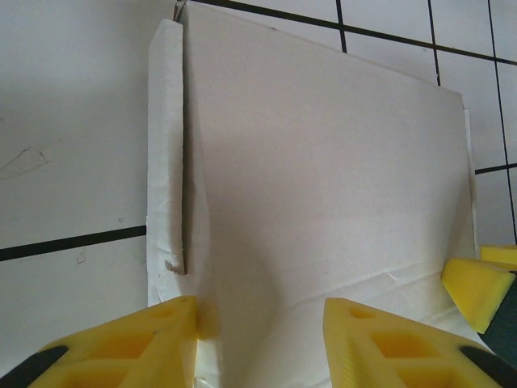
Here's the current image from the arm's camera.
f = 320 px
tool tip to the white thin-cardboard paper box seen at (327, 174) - 6.2 cm.
